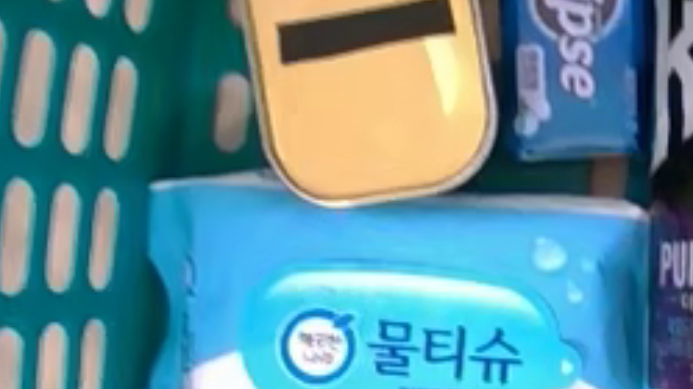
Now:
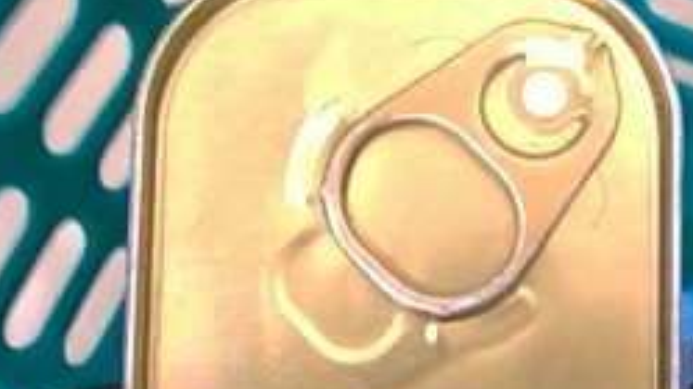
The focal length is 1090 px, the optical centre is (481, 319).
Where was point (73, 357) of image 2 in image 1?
[140, 17]
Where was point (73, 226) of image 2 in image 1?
out of view
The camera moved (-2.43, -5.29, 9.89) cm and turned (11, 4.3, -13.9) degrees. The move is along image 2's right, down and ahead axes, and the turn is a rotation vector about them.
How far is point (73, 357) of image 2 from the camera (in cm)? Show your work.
In image 1: (140, 17)
Lens distortion: small
Without the rotation = (140, 17) rotated by (-11, -4.3, 13.9) degrees = (122, 147)
Parallax in y = 147 − 357 = -210 px
Pixels from centre = 147 − 319 = -172 px
Depth = (focal length × move down − pixels from centre × move ahead) / parallax = (1090 × (-5.29) − (-172) × 9.89) / (-210) = (-5766.1 − (-1701.08)) / (-210) = -4065.02 / (-210) = 19.4 cm
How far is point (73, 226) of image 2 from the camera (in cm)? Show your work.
In image 1: out of view, so can't triangulate
Depth by eye ≈ 17.5 cm
